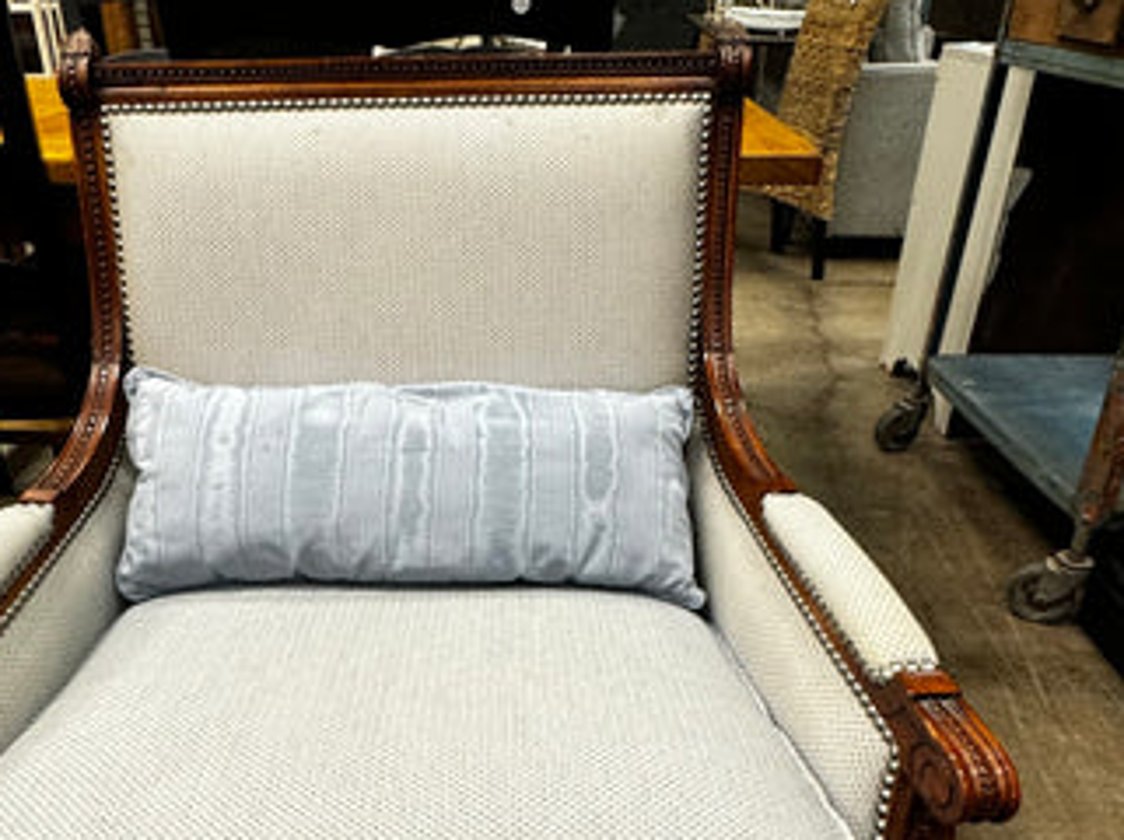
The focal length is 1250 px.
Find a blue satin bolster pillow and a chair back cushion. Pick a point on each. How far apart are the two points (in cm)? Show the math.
Blue satin bolster pillow: pixel (407, 488), depth ~ 105.7 cm
Chair back cushion: pixel (414, 225), depth ~ 110.7 cm
Gap across the image ~ 23.4 cm
Depth gap = 110.7 - 105.7 = 5.0 cm
Total distance = sqrt(gap across the image**2 + depth gap**2) = sqrt(23.4**2 + 5.0**2) = 23.9 cm
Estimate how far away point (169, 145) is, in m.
1.11
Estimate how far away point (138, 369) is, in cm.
115.8
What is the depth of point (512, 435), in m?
1.07
